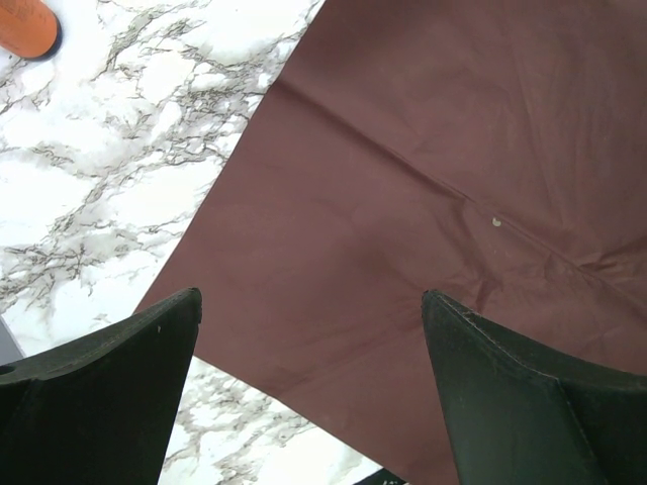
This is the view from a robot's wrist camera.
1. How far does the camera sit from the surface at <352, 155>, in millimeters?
About 391 millimeters from the camera.
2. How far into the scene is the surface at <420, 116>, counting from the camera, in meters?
That's 0.391 meters.
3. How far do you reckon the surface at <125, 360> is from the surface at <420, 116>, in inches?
Around 14.3 inches, point to point.
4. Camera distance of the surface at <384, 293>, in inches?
15.6 inches, roughly.
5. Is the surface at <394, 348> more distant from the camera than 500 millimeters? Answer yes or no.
no
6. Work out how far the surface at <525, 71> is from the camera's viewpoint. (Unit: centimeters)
Looks like 39.1 centimeters.
